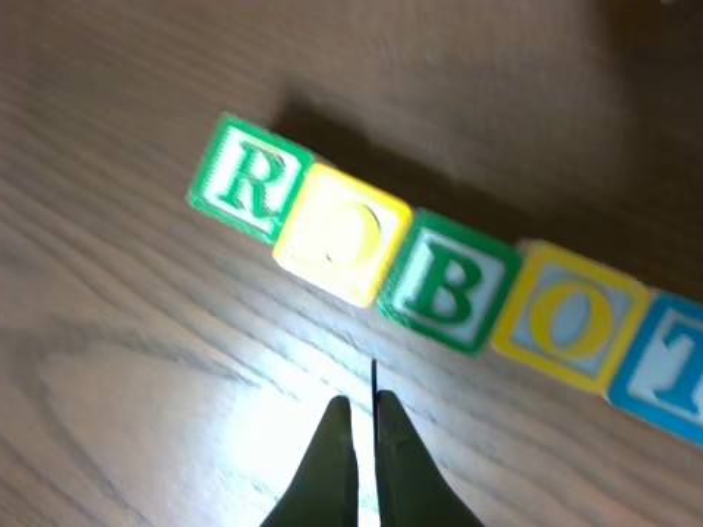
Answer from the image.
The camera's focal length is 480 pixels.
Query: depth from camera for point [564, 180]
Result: 143 mm
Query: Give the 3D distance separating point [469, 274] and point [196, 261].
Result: 98 mm
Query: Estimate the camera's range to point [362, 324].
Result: 158 mm
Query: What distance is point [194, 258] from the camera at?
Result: 169 mm
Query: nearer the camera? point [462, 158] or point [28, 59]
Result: point [462, 158]
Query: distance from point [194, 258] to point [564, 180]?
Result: 125 mm
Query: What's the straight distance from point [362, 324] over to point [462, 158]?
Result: 62 mm
